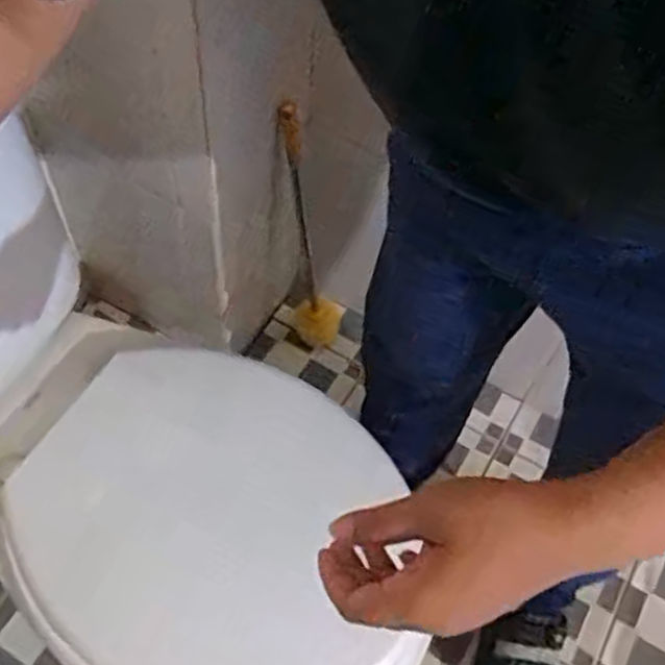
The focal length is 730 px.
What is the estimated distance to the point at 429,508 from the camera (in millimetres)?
341

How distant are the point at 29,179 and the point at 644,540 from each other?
612 millimetres

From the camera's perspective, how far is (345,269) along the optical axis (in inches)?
50.13

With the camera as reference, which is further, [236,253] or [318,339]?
[318,339]

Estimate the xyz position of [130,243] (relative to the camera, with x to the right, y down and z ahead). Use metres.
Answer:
(-0.332, -0.147, 1.182)

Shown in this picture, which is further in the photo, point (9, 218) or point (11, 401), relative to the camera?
point (11, 401)

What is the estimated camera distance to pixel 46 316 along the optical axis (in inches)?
30.11

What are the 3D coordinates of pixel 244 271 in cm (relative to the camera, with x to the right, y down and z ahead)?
(-12.7, -8.8, 104.1)

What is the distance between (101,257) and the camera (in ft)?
3.948

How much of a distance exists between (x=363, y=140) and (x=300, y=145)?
0.100 meters

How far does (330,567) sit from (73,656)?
0.408m

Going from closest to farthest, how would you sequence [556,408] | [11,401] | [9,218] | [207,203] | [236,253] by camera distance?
[9,218], [11,401], [207,203], [236,253], [556,408]

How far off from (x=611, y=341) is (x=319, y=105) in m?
0.582

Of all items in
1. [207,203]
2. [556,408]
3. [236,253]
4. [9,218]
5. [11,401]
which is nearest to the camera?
[9,218]

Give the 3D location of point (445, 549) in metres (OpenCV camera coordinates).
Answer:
(0.050, 0.096, 0.324)

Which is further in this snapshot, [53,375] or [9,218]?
[53,375]

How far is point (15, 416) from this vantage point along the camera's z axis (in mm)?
769

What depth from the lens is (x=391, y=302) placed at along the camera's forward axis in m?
0.728

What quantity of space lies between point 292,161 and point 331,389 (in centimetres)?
40.7

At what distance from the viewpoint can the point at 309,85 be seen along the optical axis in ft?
3.019

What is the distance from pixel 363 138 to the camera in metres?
1.006

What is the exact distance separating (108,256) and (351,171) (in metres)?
0.448

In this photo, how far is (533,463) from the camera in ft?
3.748
